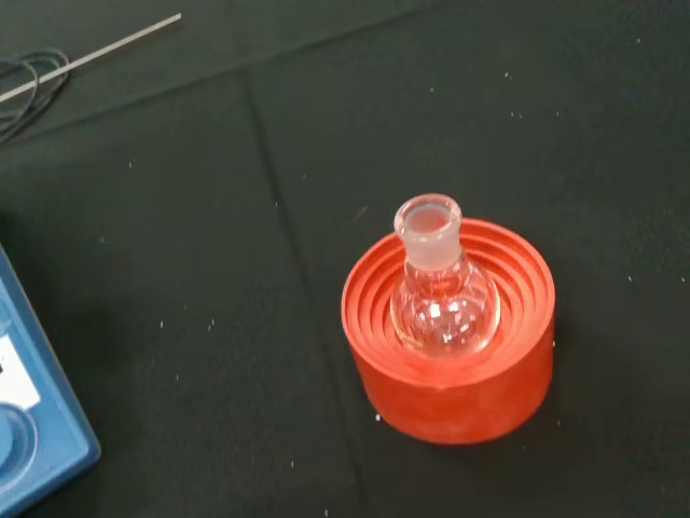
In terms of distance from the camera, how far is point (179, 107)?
522 mm

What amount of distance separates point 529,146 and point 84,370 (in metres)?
0.298

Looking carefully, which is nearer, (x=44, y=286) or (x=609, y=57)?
(x=44, y=286)

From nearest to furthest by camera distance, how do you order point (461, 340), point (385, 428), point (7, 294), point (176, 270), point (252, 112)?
point (461, 340), point (385, 428), point (7, 294), point (176, 270), point (252, 112)

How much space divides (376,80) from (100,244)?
0.756 ft

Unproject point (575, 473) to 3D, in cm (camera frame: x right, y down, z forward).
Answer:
(9.6, 9.1, 28.2)

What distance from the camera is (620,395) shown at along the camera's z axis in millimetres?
301

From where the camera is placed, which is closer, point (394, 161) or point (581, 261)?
point (581, 261)

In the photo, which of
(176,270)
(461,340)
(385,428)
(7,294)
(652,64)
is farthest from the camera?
(652,64)

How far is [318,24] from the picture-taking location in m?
0.564

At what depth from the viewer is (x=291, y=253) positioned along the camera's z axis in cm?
39.8

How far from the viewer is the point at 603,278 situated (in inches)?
13.49

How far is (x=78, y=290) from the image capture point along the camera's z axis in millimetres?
412

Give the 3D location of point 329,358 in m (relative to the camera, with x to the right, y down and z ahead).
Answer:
(-0.010, 0.052, 0.344)

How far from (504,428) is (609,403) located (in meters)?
0.050

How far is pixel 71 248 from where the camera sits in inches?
17.29

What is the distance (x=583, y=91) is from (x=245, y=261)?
0.251 metres

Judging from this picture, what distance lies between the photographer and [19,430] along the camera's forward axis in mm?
304

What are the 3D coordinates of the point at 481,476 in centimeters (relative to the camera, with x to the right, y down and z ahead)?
(5.8, 9.4, 28.8)

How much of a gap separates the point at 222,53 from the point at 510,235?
1.166ft

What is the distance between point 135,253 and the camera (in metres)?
0.424

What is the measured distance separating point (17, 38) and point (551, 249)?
0.569m

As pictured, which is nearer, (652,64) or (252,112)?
(652,64)
